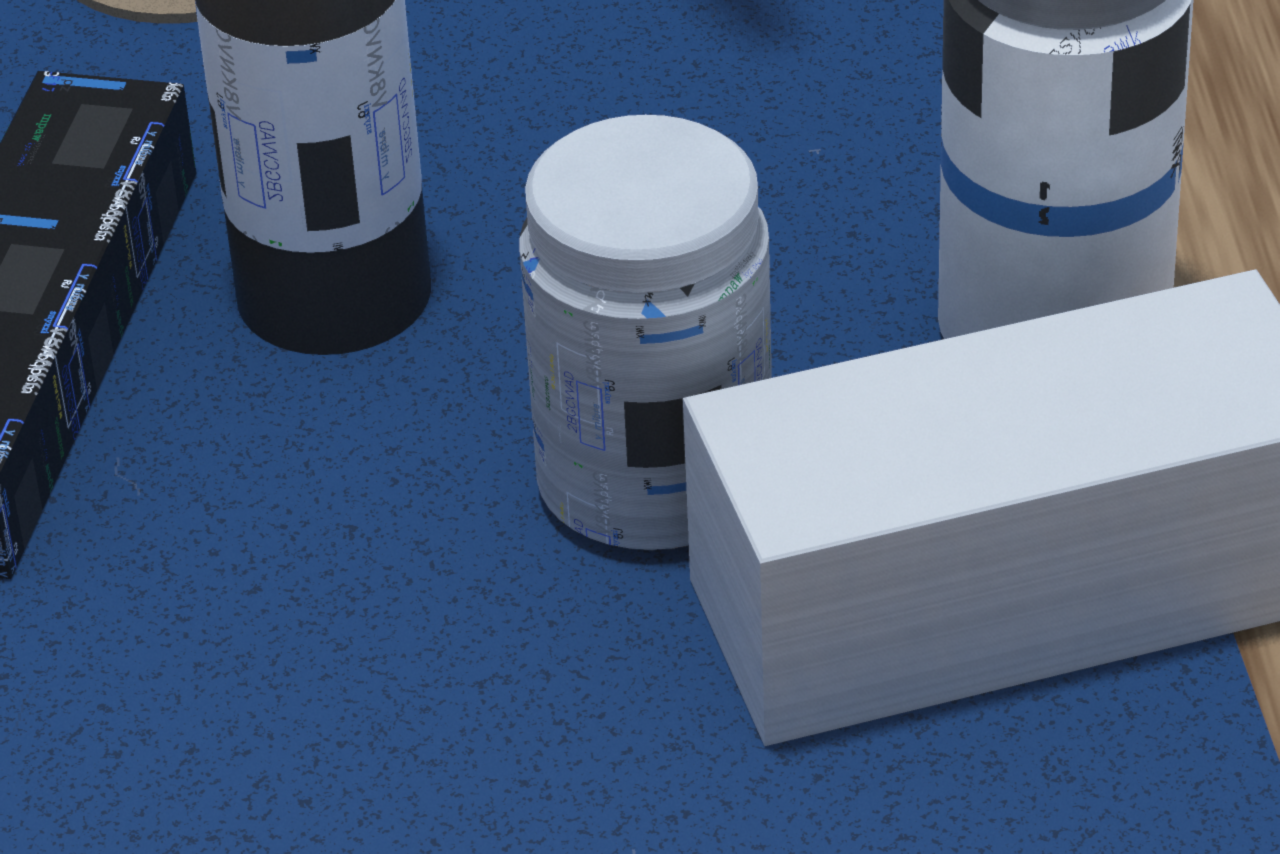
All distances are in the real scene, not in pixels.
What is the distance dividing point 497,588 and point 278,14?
0.173 meters

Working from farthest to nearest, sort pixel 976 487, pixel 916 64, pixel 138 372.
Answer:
pixel 916 64
pixel 138 372
pixel 976 487

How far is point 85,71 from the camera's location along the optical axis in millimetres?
1291

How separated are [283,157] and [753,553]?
21.0 cm

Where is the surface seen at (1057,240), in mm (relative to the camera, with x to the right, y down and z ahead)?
(118, -53, 1106)

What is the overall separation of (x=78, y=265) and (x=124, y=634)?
0.414 feet

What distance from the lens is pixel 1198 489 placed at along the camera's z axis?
103.4 cm

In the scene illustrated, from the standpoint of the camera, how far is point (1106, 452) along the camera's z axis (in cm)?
102.9

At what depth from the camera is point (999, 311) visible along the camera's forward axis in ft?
3.710

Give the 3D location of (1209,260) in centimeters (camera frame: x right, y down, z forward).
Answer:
(17.5, -5.1, 119.8)

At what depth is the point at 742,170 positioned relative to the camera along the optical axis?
41.65 inches

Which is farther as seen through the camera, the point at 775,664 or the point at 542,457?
the point at 542,457

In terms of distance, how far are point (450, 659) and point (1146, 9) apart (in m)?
0.261

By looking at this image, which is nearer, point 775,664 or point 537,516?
point 775,664

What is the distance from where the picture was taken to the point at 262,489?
1.135 meters

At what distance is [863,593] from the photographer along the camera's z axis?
1.022 m

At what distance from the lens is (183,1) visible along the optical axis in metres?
1.312
